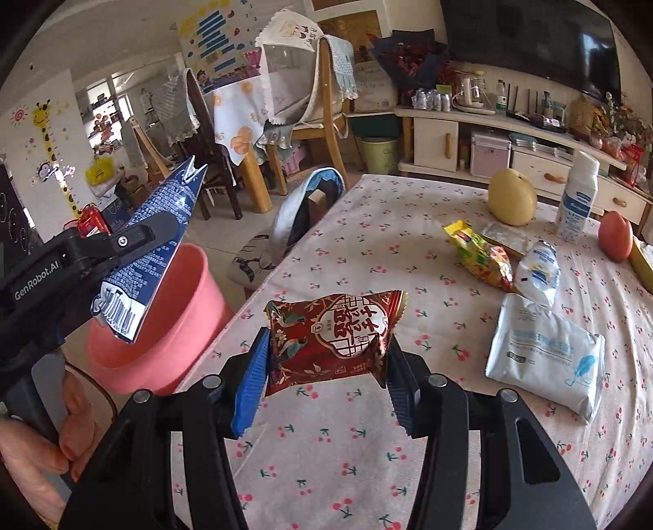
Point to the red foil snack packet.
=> (334, 334)
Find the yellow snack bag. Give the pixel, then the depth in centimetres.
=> (482, 252), 21 centimetres
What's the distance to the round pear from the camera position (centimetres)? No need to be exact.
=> ~26 centimetres
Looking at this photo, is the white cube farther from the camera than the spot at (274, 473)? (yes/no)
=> Not visible
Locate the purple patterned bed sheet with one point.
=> Not in the image
